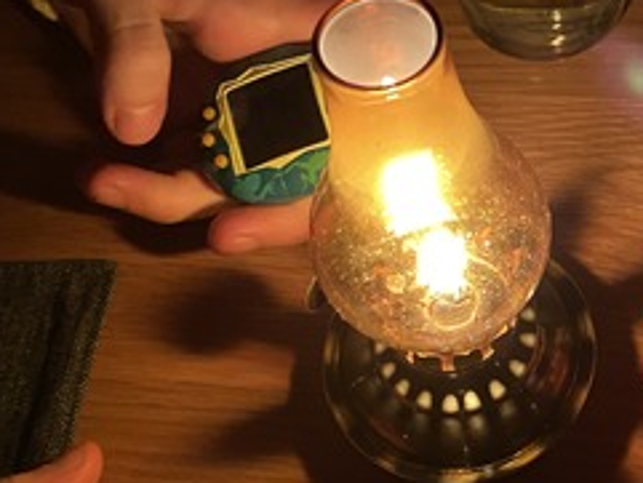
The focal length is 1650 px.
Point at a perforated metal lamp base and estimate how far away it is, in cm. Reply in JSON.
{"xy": [468, 393], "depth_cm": 49.2}
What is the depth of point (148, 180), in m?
0.52
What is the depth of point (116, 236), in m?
0.53
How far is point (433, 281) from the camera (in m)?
0.47
